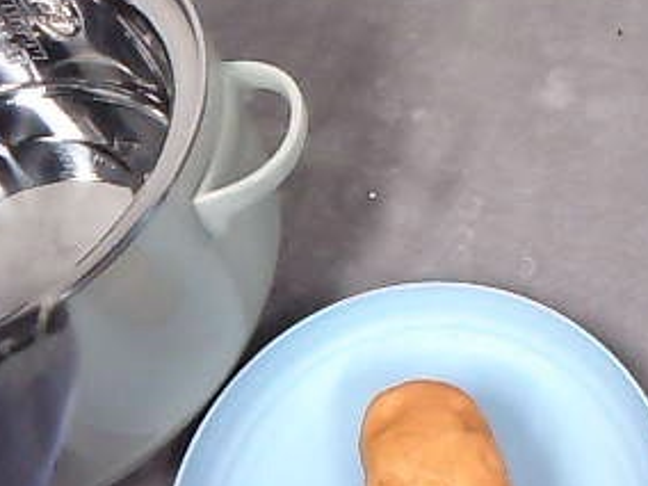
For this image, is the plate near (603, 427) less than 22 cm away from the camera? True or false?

False.

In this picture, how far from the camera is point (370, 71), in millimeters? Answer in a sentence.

The camera sees point (370, 71) at a depth of 575 mm.

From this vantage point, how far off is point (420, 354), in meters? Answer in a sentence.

The depth of point (420, 354) is 0.464 m.

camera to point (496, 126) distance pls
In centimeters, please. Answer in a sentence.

Measured from the camera, point (496, 126) is 53.5 cm away.

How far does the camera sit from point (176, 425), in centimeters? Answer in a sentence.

The distance from the camera to point (176, 425) is 44.1 cm.

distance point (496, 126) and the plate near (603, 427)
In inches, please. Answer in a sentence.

The plate near (603, 427) lies at a distance from point (496, 126) of about 7.0 in.

